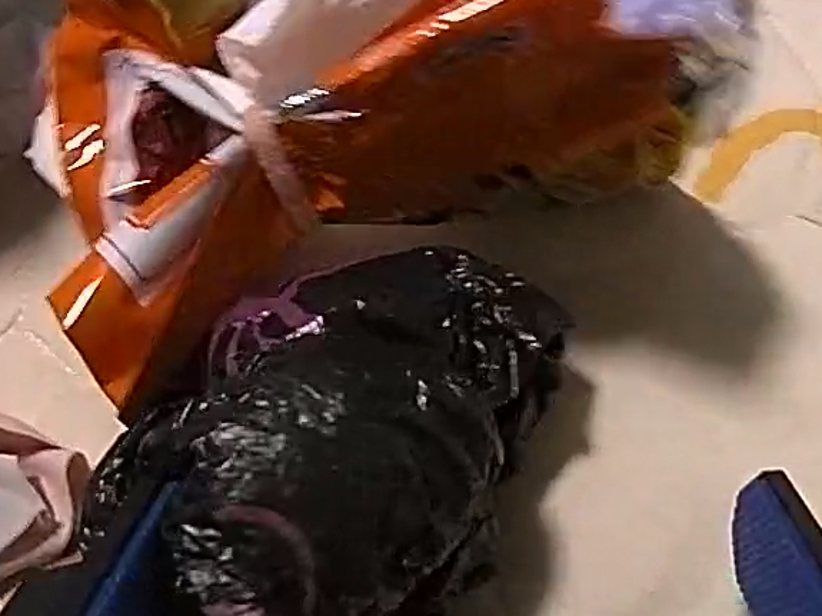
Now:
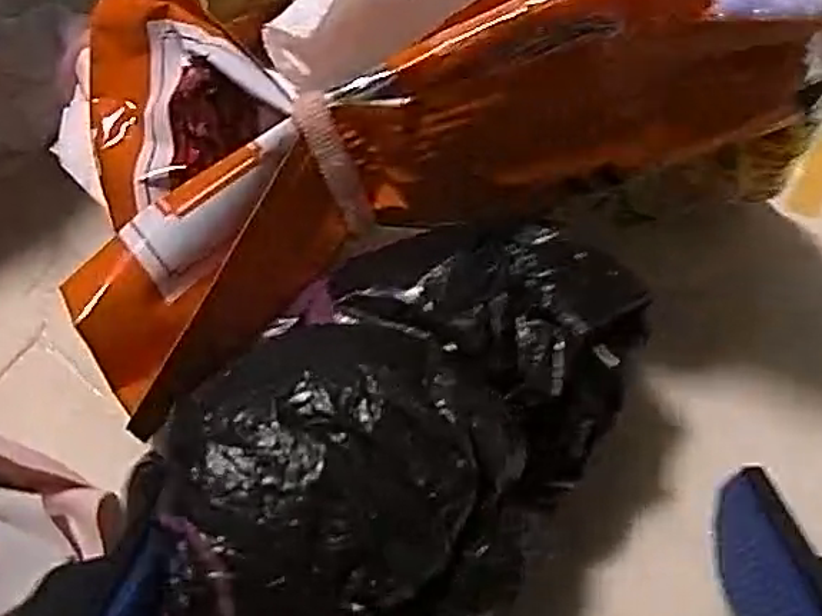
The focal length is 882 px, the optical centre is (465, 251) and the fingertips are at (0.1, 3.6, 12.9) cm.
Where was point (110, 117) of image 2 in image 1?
[76, 139]
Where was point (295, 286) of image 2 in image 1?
[253, 285]
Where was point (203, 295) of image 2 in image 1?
[173, 296]
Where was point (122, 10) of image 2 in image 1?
[81, 41]
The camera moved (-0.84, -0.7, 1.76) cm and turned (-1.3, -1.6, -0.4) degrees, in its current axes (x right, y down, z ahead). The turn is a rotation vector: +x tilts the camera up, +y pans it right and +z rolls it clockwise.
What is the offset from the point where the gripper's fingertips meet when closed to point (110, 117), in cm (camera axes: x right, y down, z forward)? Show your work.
Match in image 1: (76, 139)
Lens distortion: too large to triangulate
Depth ≈ 14.9 cm
Right of the camera ≈ -6.4 cm
Down from the camera ≈ -2.4 cm
From the fingertips = (right, down, depth) − fingertips = (-6.4, -2.4, 14.9) − (0.1, 3.6, 12.9) = (-6.5, -6.0, 2.0) cm
Would closing now pinch that exact spot? no
